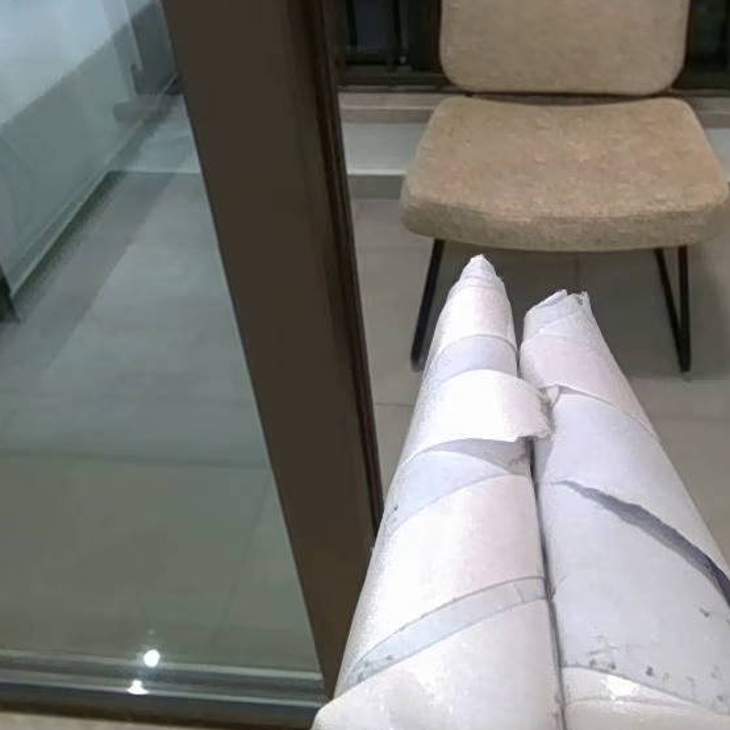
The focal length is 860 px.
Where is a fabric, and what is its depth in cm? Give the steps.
Pixel: (549, 178)
Endpoints: (408, 173), (724, 175)
Size in the image = sqrt((724 - 408)^2 + (175 - 173)^2) = 316 px
Real size ≈ 63.4 cm
Depth = focal length * real size / size in the image = 860 * 63.4 / 316 = 172.5 cm
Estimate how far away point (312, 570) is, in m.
0.978
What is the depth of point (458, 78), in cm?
202.7
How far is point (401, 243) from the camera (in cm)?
231.4
